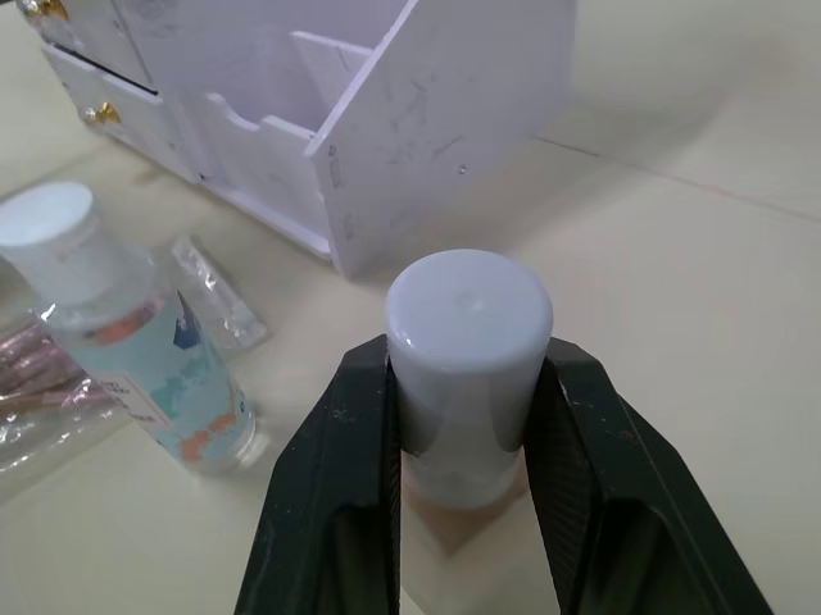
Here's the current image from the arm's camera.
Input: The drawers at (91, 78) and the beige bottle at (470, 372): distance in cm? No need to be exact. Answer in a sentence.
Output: That's roughly 31 cm.
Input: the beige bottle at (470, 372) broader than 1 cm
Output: Yes.
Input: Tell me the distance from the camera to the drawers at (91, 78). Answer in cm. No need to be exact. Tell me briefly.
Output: Estimated at 27 cm.
